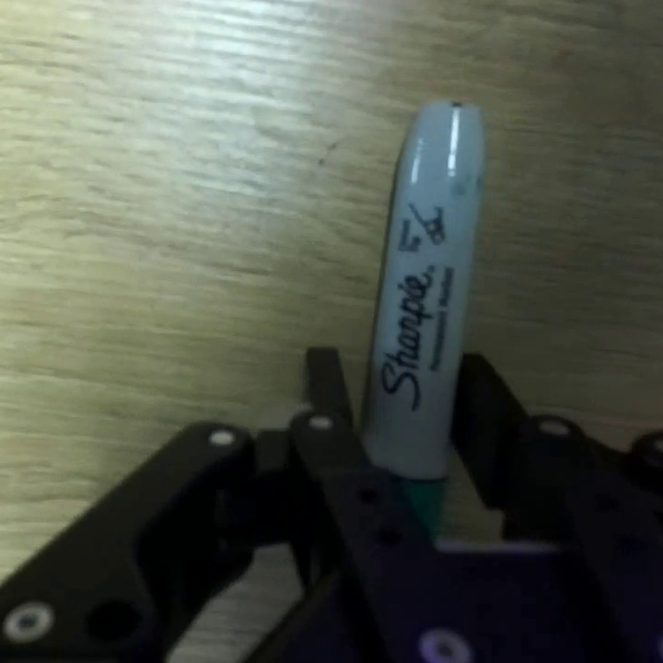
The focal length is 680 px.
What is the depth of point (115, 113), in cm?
16.5
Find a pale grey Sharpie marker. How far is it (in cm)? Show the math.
Position in the image: (426, 277)
Endpoints: (375, 312), (465, 322)
Apparent span = sqrt((465 - 375)^2 + (322 - 312)^2) = 91 px
Actual span: about 2.1 cm
Distance = focal length * actual span / apparent span = 680 * 2.1 / 91 = 15.7 cm
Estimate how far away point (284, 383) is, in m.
0.18
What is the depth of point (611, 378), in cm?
18.1
